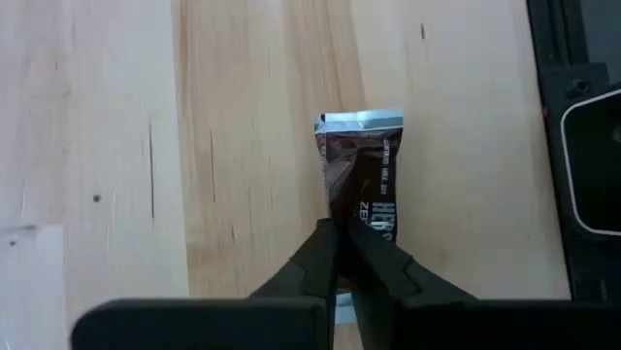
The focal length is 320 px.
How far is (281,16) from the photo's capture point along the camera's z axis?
119 millimetres

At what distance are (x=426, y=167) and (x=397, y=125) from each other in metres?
0.022

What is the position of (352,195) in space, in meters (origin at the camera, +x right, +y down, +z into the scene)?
(0.013, 0.006, 0.103)

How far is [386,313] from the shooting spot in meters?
0.063

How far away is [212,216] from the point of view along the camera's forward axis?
0.373ft

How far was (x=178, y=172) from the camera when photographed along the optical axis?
0.115 metres

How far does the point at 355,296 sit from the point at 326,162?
0.042 meters

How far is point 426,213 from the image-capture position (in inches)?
4.48

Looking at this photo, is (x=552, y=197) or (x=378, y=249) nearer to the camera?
(x=378, y=249)

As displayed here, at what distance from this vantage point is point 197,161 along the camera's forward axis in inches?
4.53

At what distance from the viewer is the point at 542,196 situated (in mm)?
114

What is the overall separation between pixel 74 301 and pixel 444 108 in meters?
0.152

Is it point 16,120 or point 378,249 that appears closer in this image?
point 378,249

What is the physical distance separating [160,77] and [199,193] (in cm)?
4.6

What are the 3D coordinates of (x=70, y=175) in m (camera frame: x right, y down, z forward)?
(-0.090, -0.001, 0.115)

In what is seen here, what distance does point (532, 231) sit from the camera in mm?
114
